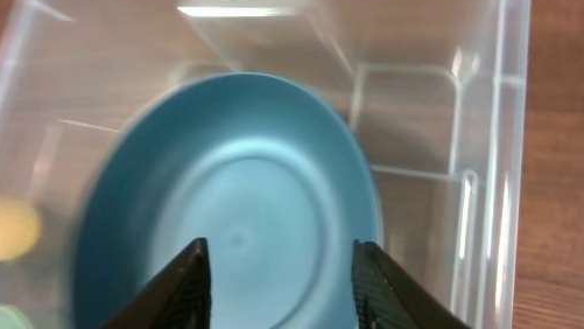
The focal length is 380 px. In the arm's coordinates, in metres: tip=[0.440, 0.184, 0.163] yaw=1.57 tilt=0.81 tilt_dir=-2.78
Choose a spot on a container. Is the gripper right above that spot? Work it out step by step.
Container: pixel (195, 13)
Going straight down, the gripper lands at: (384, 246)
Offset right in the picture ≈ -0.095 m
Offset up in the picture ≈ 0.139 m
Picture right, in the arm's axes = (cos(yaw), sin(yaw)) = (cos(1.57), sin(1.57)) = (0.001, 1.000)
Picture up, in the arm's axes = (-sin(yaw), cos(yaw)) = (-1.000, 0.001)
Move = offset right × picture right + offset up × picture up = -0.095 × (0.001, 1.000) + 0.139 × (-1.000, 0.001) = (-0.139, -0.095) m
Goal = tip + move = (0.440, 0.184) + (-0.139, -0.095) = (0.301, 0.089) m
Length of the move = √((-0.139)² + (-0.095)²) = 0.168 m
Lined up (within 0.02 m)? 0.168 ≥ 0.02, so no
